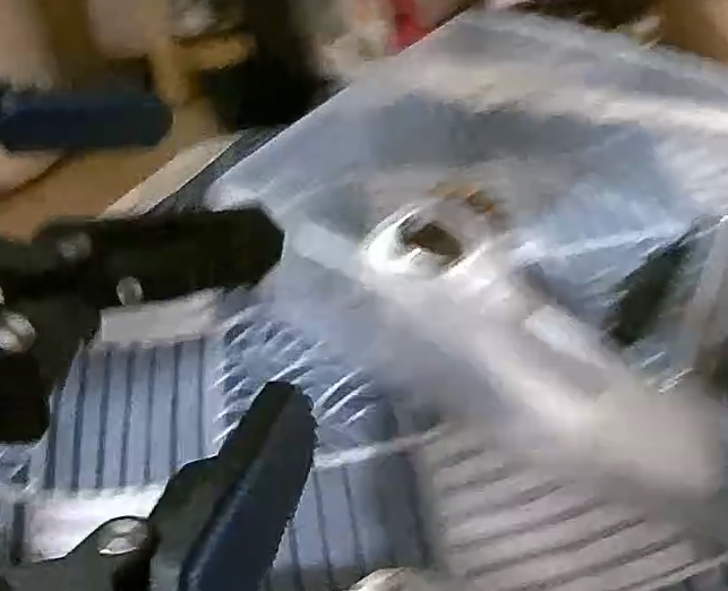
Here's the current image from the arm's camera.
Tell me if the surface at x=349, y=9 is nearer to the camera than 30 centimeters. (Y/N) N.
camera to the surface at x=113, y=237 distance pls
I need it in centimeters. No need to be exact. 13 centimeters.
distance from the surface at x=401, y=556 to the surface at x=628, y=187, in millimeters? 202 millimeters.
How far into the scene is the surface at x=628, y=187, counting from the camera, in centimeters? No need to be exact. 31 centimeters.
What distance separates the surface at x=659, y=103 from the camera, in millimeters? 301 millimeters.
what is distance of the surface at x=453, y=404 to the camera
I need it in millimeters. 235 millimeters.
